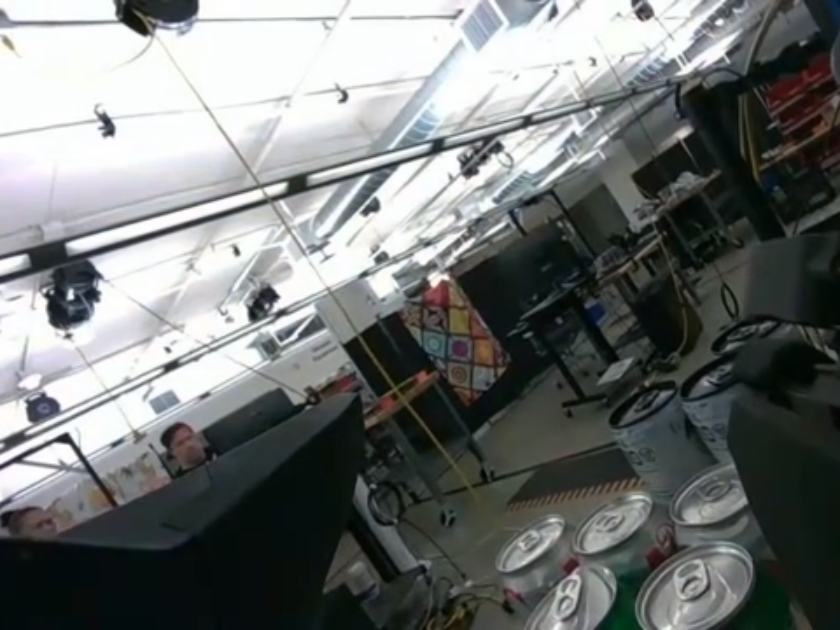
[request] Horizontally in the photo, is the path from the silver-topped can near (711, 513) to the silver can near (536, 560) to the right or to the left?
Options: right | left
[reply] left
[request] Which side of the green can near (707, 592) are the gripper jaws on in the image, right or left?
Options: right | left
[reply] left
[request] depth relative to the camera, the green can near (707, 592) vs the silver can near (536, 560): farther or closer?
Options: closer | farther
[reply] closer
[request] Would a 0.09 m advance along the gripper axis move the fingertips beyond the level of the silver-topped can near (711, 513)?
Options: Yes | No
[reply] No
